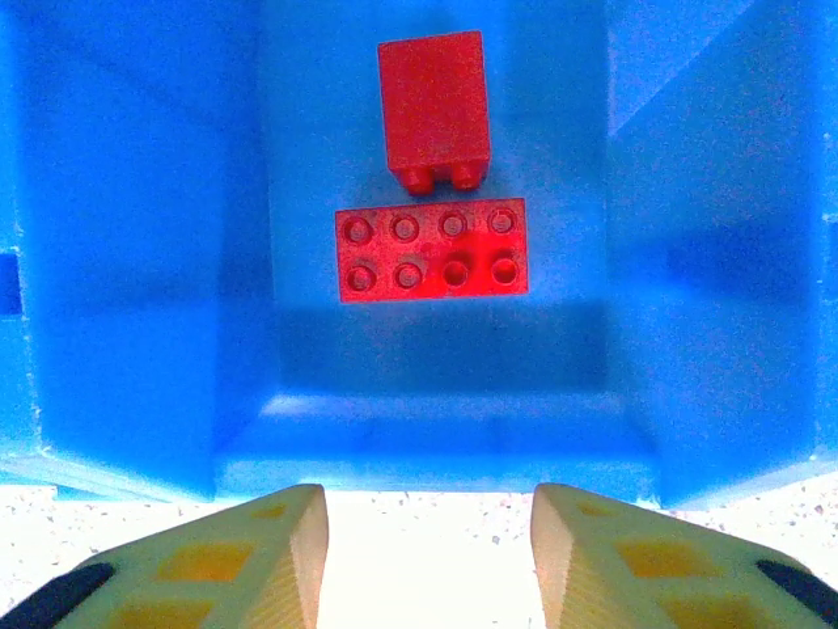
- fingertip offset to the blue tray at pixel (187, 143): left: 0.066 m, then up: 0.054 m, then forward: 0.079 m
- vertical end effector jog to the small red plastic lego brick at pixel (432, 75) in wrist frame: up: 0.070 m
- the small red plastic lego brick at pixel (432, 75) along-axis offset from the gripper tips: 0.103 m
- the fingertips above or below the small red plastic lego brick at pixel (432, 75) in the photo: below
